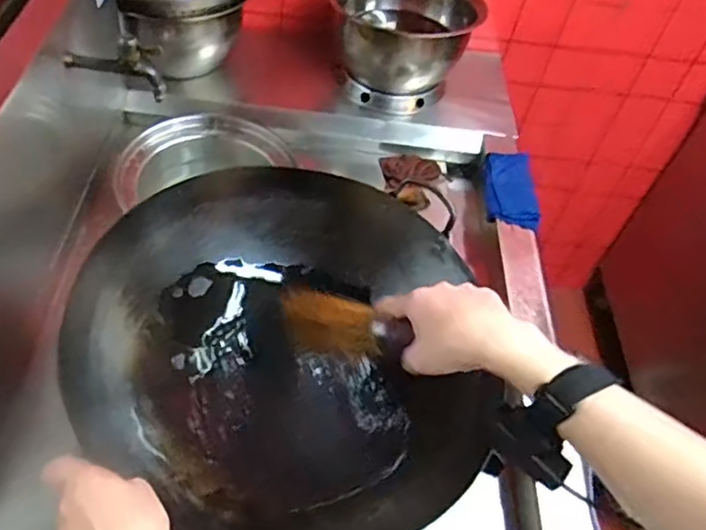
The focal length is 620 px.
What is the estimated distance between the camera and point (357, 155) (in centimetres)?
123.9

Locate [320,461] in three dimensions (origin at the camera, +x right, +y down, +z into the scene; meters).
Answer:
(-0.040, 0.233, 0.730)

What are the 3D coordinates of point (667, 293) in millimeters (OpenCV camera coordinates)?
(722, 68, 1502)

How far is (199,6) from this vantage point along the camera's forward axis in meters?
1.109

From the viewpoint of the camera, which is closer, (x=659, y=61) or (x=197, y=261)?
(x=197, y=261)

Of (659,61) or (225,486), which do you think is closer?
(225,486)

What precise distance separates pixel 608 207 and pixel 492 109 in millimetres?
634

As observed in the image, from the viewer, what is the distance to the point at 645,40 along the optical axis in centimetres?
149.5

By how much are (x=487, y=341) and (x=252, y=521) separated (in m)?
0.361

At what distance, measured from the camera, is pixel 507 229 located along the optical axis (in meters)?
1.069

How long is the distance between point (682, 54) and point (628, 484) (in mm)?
1368

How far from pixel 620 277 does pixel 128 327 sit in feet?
4.556

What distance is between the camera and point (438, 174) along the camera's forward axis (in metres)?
1.222

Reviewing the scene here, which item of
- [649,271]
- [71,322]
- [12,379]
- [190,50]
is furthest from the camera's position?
[649,271]

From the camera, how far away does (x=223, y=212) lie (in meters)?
0.826

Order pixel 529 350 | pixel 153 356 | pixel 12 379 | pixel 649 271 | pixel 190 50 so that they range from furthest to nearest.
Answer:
pixel 649 271, pixel 190 50, pixel 12 379, pixel 153 356, pixel 529 350

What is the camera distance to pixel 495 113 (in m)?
1.431

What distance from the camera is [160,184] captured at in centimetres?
105.0

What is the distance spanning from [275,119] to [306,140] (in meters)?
0.074

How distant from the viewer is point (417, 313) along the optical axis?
55.2 cm

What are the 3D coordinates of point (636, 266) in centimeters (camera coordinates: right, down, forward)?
(70.7, 0.5, 163.0)

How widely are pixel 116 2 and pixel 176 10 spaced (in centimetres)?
10.5
